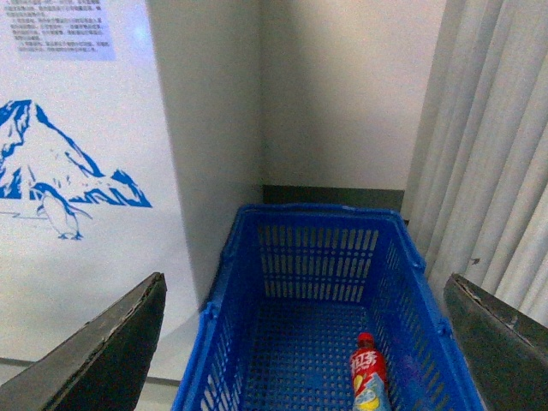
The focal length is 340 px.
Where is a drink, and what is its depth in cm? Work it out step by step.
Pixel: (368, 373)
Edge pixels: (351, 373), (385, 371)
Apparent size = sqrt((385 - 351)**2 + (373 - 371)**2) = 34 px
Actual size ~ 6.3 cm
Depth = focal length * actual size / apparent size = 340 * 6.3 / 34 = 63.0 cm
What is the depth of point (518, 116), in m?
0.50
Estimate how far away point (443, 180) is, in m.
0.79
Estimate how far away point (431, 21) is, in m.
0.67
